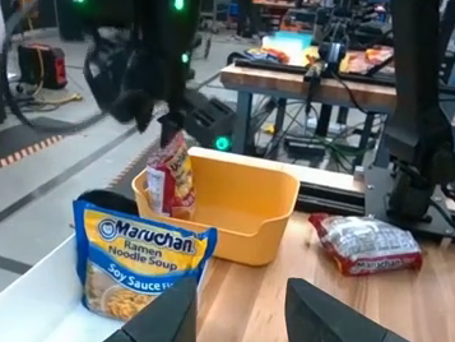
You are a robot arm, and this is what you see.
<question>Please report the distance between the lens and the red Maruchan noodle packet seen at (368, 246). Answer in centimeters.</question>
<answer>About 51.9 cm</answer>
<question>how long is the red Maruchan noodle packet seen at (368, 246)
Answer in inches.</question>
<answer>About 4.7 in</answer>
